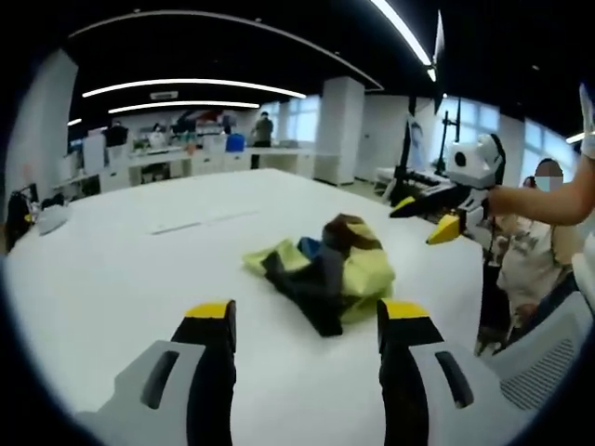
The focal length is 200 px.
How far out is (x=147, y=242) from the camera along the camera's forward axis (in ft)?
1.063

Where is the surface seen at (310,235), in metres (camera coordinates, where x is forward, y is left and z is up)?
(0.441, -0.010, -0.036)

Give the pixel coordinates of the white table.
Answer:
(121, 279)

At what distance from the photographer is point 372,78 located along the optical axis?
330.1 centimetres

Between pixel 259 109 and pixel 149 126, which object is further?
pixel 259 109

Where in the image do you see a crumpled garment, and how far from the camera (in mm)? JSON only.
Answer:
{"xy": [325, 269], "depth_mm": 221}

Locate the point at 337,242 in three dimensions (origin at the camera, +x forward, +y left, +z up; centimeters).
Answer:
(26.2, -4.3, -3.1)

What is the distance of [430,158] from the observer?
3501 mm

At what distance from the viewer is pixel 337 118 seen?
395.2 cm

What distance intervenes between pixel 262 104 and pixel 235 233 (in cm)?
657.2

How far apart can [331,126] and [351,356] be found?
456.8 cm

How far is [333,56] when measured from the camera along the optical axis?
2.567 metres

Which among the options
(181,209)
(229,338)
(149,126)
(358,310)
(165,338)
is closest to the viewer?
(229,338)

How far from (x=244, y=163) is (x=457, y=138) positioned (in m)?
2.516

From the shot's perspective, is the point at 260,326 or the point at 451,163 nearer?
the point at 260,326

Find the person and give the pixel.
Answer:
(535,232)

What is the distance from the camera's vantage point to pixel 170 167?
3510 mm

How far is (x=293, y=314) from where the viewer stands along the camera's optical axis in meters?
0.230

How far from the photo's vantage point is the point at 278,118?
5.579m

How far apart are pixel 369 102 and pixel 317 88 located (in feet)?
4.726

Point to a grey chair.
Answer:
(544, 358)
